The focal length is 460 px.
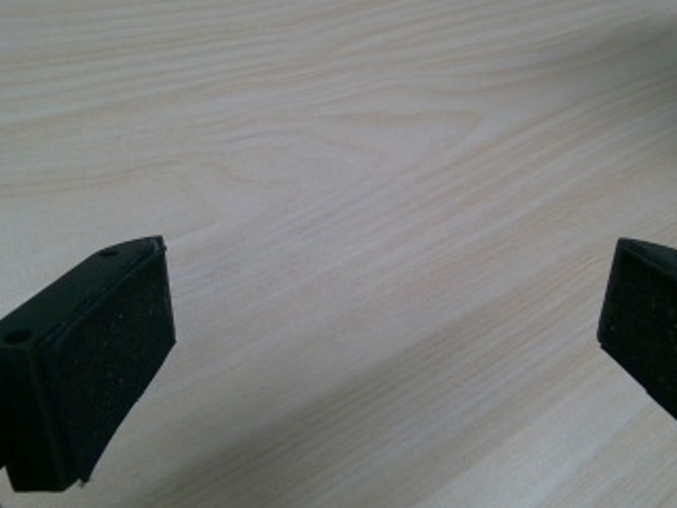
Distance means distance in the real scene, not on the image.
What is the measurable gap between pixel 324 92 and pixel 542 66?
0.12 metres

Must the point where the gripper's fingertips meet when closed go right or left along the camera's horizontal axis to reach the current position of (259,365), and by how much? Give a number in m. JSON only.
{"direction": "left", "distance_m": 0.037}

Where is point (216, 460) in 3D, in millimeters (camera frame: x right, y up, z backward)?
(-32, -54, -121)

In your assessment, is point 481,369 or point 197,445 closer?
point 197,445

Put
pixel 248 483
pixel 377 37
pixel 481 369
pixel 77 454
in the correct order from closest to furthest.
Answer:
pixel 77 454 → pixel 248 483 → pixel 481 369 → pixel 377 37

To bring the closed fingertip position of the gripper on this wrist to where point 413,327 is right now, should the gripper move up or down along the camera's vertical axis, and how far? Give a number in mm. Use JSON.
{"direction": "down", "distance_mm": 22}

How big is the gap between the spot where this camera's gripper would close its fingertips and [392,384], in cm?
4.8

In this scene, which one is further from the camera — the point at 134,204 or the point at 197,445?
the point at 134,204

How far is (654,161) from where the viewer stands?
0.722 feet

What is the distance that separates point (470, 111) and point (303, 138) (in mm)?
82

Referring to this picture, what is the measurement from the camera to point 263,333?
0.459 ft

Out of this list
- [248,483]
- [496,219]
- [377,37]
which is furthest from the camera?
[377,37]

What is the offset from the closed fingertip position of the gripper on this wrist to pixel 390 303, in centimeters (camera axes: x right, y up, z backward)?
(0.4, -1.5, -4.2)

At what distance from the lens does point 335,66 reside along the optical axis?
201 mm

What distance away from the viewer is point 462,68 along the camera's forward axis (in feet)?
0.72

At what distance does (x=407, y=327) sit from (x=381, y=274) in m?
0.02

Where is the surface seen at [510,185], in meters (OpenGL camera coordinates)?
(0.073, 0.029, -0.191)

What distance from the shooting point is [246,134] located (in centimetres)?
17.4

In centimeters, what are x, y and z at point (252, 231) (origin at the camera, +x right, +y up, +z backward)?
(-2.9, 0.7, -15.5)

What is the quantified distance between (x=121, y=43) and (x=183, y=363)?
0.13 meters

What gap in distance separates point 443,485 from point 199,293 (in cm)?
9.1

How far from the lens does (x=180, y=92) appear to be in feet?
0.58

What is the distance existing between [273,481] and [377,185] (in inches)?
4.21

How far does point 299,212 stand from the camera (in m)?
0.16

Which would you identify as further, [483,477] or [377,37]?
[377,37]

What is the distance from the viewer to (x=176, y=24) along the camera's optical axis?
7.57 inches

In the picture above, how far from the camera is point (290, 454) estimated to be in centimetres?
12.6
